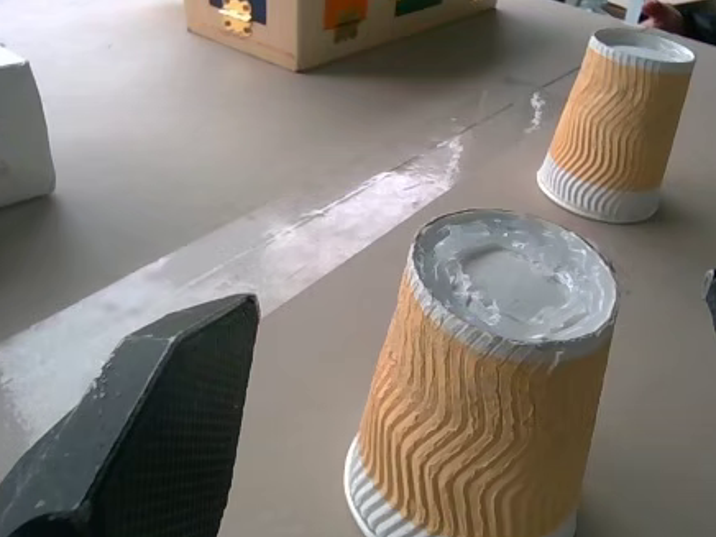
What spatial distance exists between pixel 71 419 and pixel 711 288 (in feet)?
0.280

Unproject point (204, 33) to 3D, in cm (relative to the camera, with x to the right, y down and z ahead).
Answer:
(-11.7, -18.2, 51.5)

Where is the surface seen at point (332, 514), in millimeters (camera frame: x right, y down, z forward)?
(-7, 73, 191)

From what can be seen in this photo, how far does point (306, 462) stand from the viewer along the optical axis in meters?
0.205

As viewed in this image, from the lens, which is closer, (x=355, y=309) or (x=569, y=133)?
(x=355, y=309)

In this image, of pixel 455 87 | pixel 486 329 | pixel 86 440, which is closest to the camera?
pixel 86 440

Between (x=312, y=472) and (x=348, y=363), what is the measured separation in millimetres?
49

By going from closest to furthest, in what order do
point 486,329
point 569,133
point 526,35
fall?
point 486,329 < point 569,133 < point 526,35

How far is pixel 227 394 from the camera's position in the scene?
8.9 cm

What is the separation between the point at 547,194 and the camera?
35.2cm

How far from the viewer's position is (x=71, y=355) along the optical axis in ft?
0.777

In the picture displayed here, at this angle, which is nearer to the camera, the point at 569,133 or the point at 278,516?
the point at 278,516

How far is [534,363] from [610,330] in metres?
0.021

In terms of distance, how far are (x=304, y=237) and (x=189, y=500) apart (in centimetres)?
23.5

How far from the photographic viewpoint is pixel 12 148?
0.294 meters

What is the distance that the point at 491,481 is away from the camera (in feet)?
0.512

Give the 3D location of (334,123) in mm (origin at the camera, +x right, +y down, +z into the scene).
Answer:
(-14, -90, 407)

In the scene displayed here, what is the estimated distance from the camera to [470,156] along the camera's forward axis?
38.7 cm

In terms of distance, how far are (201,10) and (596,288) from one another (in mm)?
445

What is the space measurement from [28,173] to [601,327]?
267 mm

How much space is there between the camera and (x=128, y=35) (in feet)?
1.657

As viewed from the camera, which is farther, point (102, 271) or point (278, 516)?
point (102, 271)

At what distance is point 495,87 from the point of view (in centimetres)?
47.6
